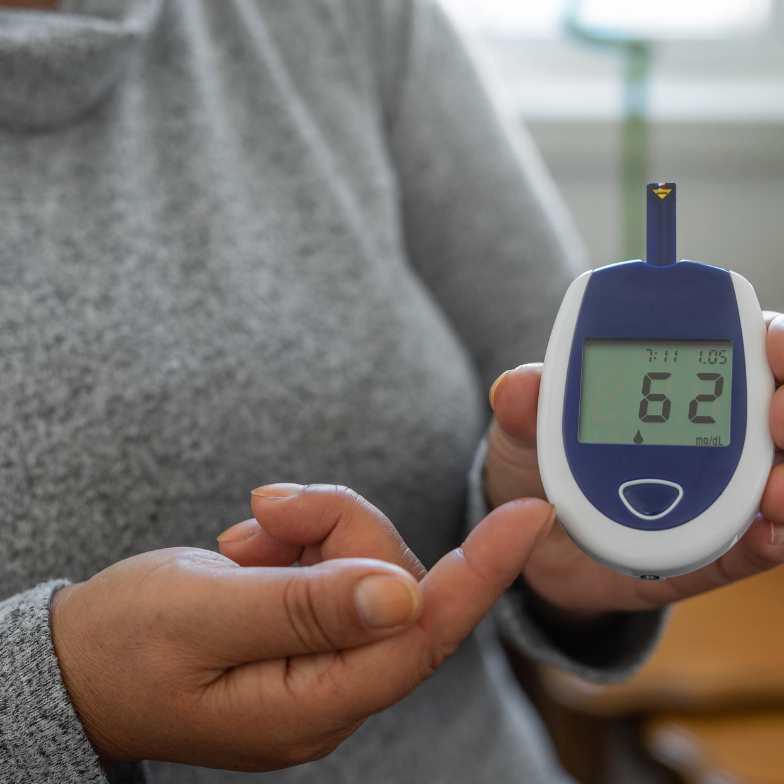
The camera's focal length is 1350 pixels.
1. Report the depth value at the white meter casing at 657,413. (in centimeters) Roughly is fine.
39 cm
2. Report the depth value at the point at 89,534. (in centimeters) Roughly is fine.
47 cm
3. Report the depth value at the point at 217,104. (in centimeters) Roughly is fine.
57 cm
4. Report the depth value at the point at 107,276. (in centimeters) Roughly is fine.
50 cm
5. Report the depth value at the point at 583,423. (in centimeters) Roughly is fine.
40 cm
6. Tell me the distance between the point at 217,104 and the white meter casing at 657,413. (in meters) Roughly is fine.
0.27 m
